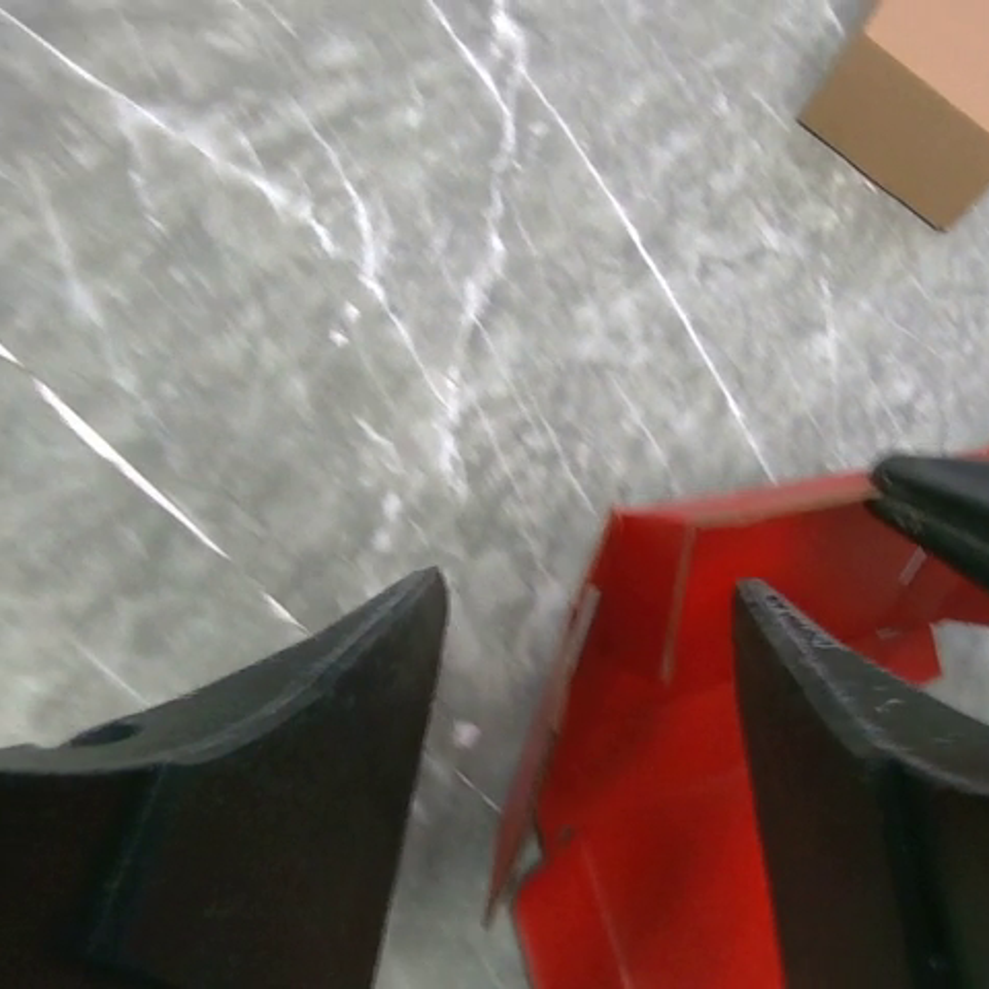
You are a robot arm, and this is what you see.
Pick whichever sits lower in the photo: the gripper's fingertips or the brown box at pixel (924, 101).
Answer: The gripper's fingertips.
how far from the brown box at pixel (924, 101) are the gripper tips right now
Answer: 32.1 centimetres.
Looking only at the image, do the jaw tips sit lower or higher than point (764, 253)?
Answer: Lower.
